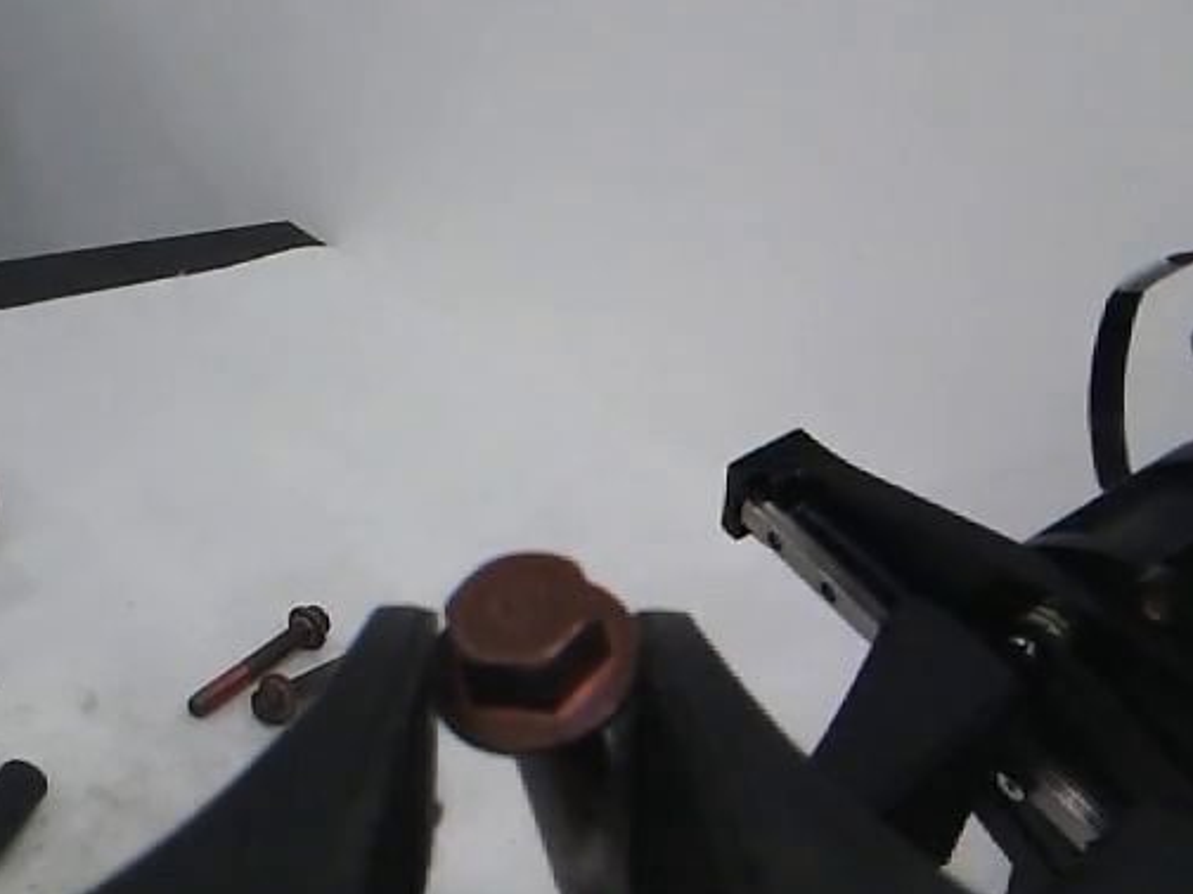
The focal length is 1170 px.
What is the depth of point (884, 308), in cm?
68.5
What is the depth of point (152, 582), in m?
0.510
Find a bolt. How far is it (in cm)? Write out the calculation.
Pixel: (308, 625)
Opposite edges: (205, 715), (323, 613)
Size in pixels = √((323 - 205)² + (715 - 613)²) = 156 px
True size ≈ 6.7 cm
Distance from the camera = focal length · true size / size in pixels = 1170 · 6.7 / 156 = 50.2 cm
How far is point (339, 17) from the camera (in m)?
0.851
